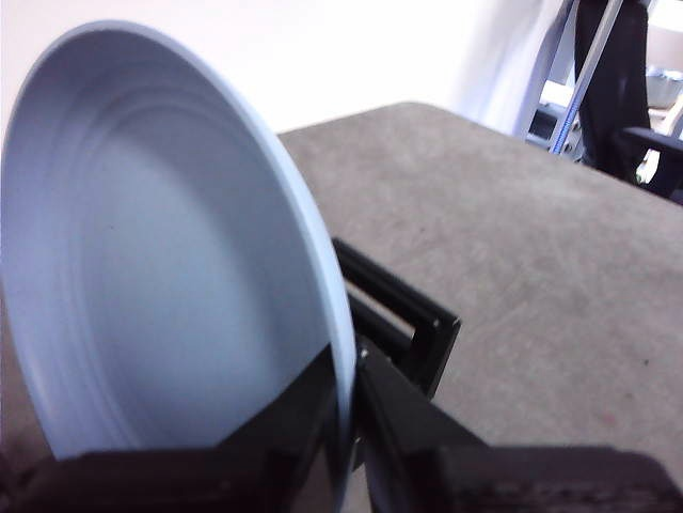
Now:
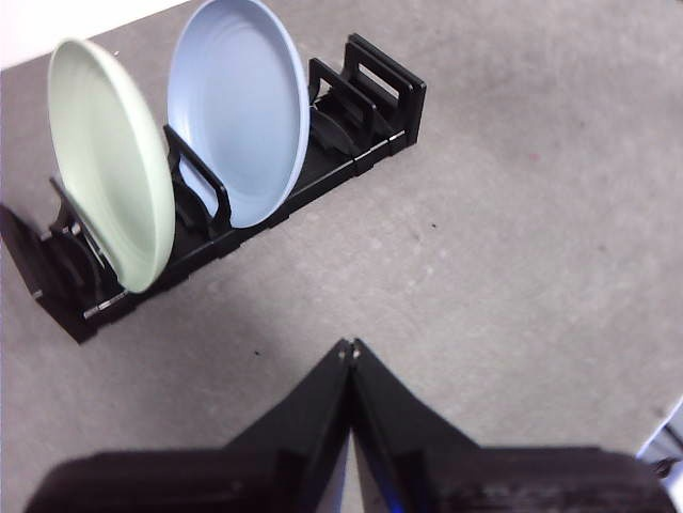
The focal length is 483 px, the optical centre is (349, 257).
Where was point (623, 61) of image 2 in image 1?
[649, 271]
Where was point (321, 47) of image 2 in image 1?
hidden
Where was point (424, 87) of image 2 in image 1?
[457, 323]
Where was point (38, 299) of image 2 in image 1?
out of view
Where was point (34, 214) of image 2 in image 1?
out of view
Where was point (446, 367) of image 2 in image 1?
out of view
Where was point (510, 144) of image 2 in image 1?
[569, 398]
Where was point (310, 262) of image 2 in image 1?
out of view
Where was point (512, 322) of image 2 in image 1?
out of view
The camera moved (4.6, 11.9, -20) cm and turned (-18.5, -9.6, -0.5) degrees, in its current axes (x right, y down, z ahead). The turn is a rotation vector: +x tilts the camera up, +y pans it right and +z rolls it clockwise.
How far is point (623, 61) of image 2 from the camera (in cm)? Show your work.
Match in image 1: (649, 271)
Lens distortion: small
Corrected for the turn = (649, 271) rotated by (18.5, 9.6, 0.5) degrees = (795, 105)
Parallax in x = 795 - 623 = 172 px
Pixels from centre = 795 - 349 = 446 px
Depth = (focal length * move right - pixels from centre * move ahead) / parallax = (483 * 4.6 - 446 * (-20)) / 172 = (2221.8 - (-8920)) / 172 = 11141.8 / 172 = 64.8 cm
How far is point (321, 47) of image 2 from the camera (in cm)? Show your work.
Match in image 1: hidden, so can't triangulate
Depth by eye ~ 66.4 cm
